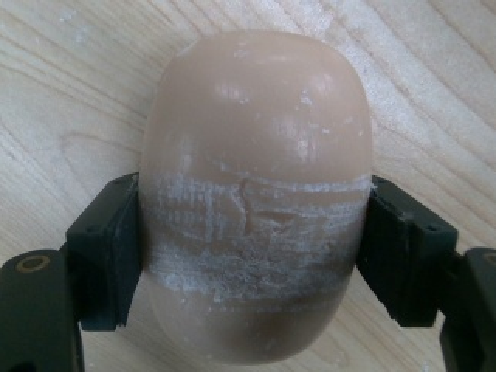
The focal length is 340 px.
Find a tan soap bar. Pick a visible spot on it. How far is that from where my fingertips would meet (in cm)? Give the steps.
Where the fingertips would meet: at (253, 205), depth ≈ 11.2 cm
Tan soap bar: at (256, 203), depth ≈ 7.0 cm
Ahead = object depth − fingertip depth = 7.0 − 11.2 = -4.2 cm
Right of the fingertips ≈ -0.3 cm
Down from the fingertips ≈ -0.3 cm
Distance = √(ahead² + right² + down²) = √((-4.2)² + (-0.3)² + (-0.3)²) = 4.2 cm
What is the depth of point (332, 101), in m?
0.070
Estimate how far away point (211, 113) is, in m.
0.067
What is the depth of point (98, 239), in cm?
6.3
